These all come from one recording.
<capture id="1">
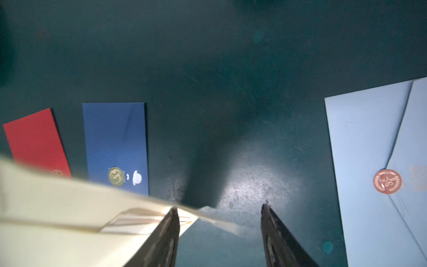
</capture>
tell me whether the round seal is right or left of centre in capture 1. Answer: Right.
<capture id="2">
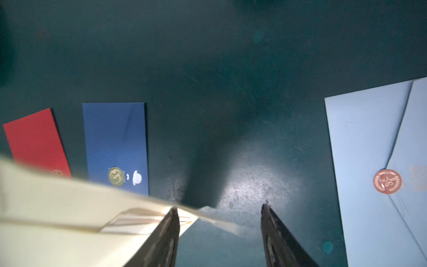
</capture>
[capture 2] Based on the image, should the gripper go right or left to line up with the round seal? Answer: Right.
